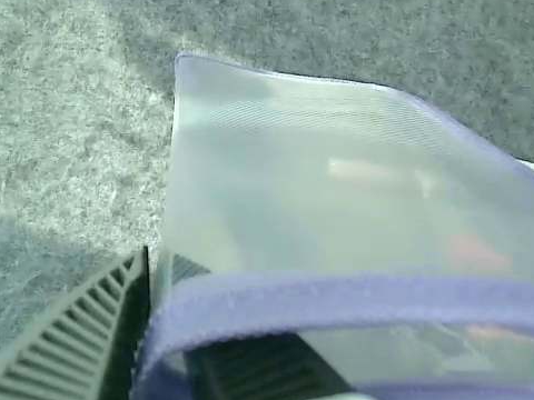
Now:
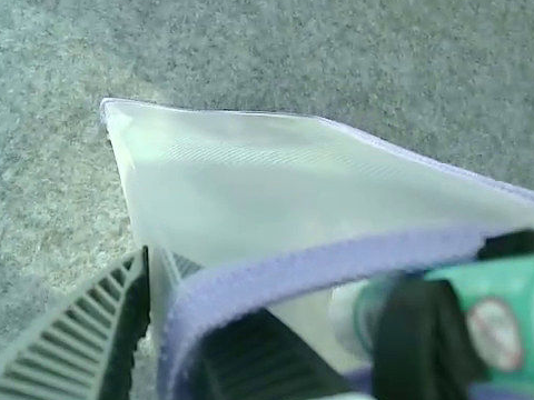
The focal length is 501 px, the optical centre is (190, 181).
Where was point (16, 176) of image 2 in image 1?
out of view
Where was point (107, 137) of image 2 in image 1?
[49, 58]
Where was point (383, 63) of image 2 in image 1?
out of view
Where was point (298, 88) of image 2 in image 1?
out of view
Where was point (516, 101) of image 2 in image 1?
out of view
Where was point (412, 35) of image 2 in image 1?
out of view
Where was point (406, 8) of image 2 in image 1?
out of view
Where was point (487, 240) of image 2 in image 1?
moved
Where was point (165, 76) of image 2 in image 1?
out of view
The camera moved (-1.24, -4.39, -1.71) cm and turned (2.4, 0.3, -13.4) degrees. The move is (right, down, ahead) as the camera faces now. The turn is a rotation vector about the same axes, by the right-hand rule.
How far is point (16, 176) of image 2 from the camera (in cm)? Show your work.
Same point in image 1: out of view, so can't triangulate
Depth ≈ 26.6 cm
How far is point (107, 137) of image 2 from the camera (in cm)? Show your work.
Same point in image 1: (49, 58)
Lens distortion: small
Without the rotation = (49, 58) rotated by (-2.4, -0.3, 13.4) degrees = (77, 50)
Disparity in y = 50 - 137 = -87 px
Pixels from centre = 50 - 181 = -131 px
Depth = (focal length × move down - pixels from centre × move ahead) / disparity = (501 × (-4.39) - (-131) × (-1.71)) / (-87) = (-2199.39 - 224.01) / (-87) = -2423.4 / (-87) = 27.9 cm
